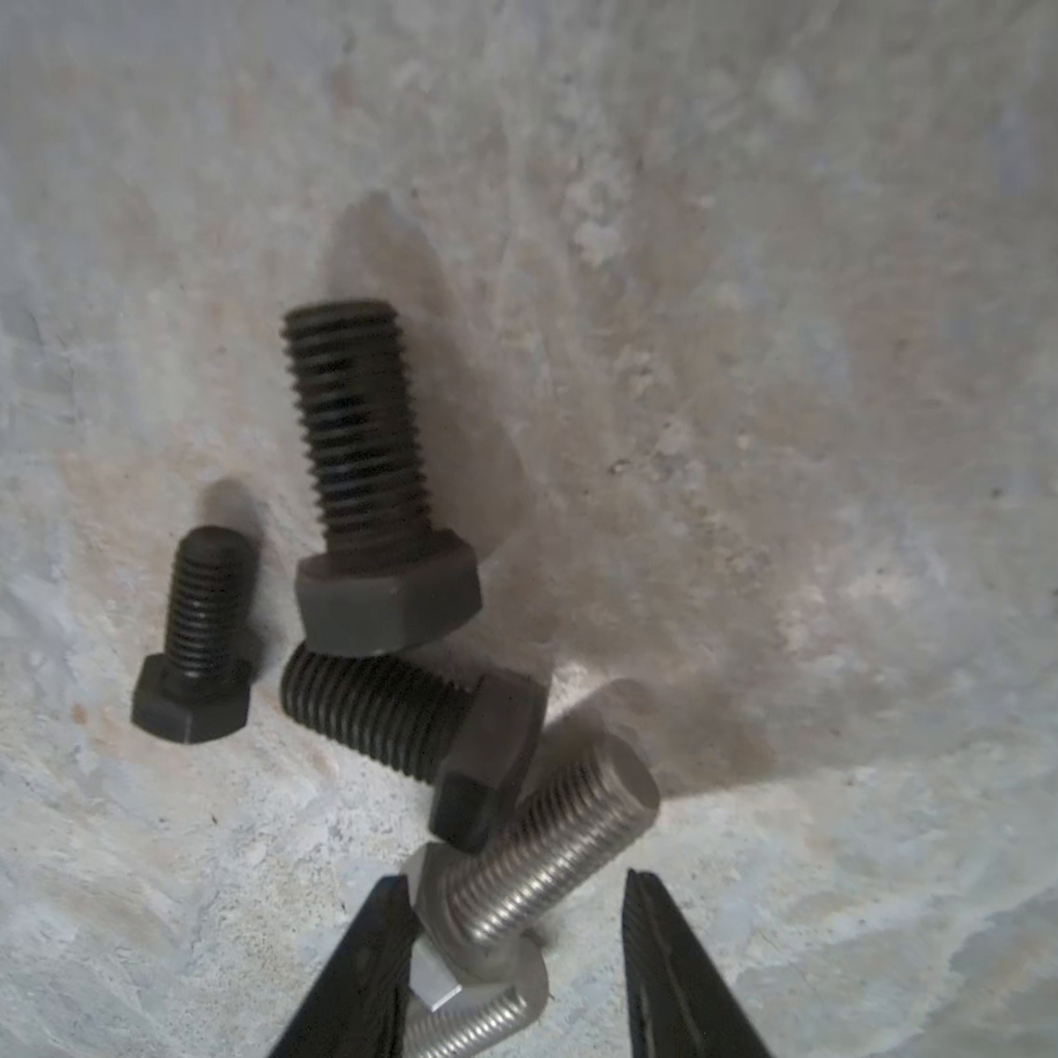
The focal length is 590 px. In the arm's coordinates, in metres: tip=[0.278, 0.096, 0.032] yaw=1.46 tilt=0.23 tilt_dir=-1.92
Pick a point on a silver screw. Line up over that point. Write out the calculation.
Silver screw: pixel (590, 809)
Spot straight below the gripper: (515, 883)
Offset right in the image ≈ 0.010 m
Offset up in the image ≈ 0.014 m
Image right, in the arm's axes = (cos(yaw), sin(yaw)) = (cos(1.46), sin(1.46)) = (0.111, 0.994)
Image up, in the arm's axes = (-sin(yaw), cos(yaw)) = (-0.994, 0.111)
Move = offset right * image right + offset up * image up = 0.010 * (0.111, 0.994) + 0.014 * (-0.994, 0.111) = (-0.013, 0.011) m
New position = tip + move = (0.278, 0.096) + (-0.013, 0.011) = (0.265, 0.107) m
Distance to move = sqrt((-0.013)^2 + 0.011^2) = 0.017 m
Lined up already (within 0.02 m)? 0.017 < 0.02, so yes
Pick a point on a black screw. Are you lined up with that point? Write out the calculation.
Black screw: pixel (190, 689)
Spot straight below the gripper: (515, 883)
Offset right in the image ≈ -0.056 m
Offset up in the image ≈ 0.027 m
Image right, in the arm's axes = (cos(yaw), sin(yaw)) = (cos(1.46), sin(1.46)) = (0.111, 0.994)
Image up, in the arm's axes = (-sin(yaw), cos(yaw)) = (-0.994, 0.111)
Move = offset right * image right + offset up * image up = -0.056 * (0.111, 0.994) + 0.027 * (-0.994, 0.111) = (-0.033, -0.053) m
New position = tip + move = (0.278, 0.096) + (-0.033, -0.053) = (0.245, 0.043) m
Distance to move = sqrt((-0.033)^2 + (-0.053)^2) = 0.062 m
Lined up (within 0.02 m)? 0.062 >= 0.02, so no
